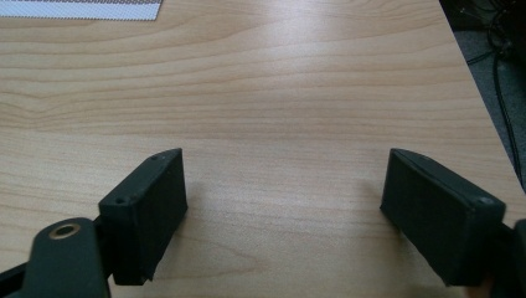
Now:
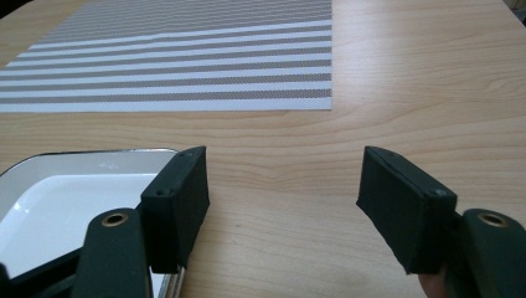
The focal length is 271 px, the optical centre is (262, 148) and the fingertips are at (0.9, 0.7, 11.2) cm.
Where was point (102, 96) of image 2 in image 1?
out of view
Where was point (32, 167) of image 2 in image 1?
out of view
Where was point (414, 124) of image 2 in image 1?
[255, 42]
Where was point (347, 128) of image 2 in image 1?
[169, 45]
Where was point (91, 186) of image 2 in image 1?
out of view
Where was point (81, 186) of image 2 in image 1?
out of view
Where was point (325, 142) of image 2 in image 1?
[132, 62]
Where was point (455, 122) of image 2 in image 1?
[304, 40]
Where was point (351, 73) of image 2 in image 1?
out of view
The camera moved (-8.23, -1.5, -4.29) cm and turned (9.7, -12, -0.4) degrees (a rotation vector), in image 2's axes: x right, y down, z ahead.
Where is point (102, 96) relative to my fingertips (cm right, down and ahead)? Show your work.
In image 1: out of view, so can't triangulate
Depth ≈ 28.9 cm
Right of the camera ≈ -17.3 cm
Down from the camera ≈ -5.7 cm
From the fingertips = (right, down, depth) - fingertips = (-17.3, -5.7, 28.9) - (0.9, 0.7, 11.2) = (-18.2, -6.4, 17.7) cm
Between the fingers? no
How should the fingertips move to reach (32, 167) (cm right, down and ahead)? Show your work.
In image 1: out of view, so can't triangulate
Depth ≈ 19.6 cm
Right of the camera ≈ -16.8 cm
Down from the camera ≈ 1.3 cm
From the fingertips = (right, down, depth) - fingertips = (-16.8, 1.3, 19.6) - (0.9, 0.7, 11.2) = (-17.7, 0.6, 8.4) cm
Between the fingers? no
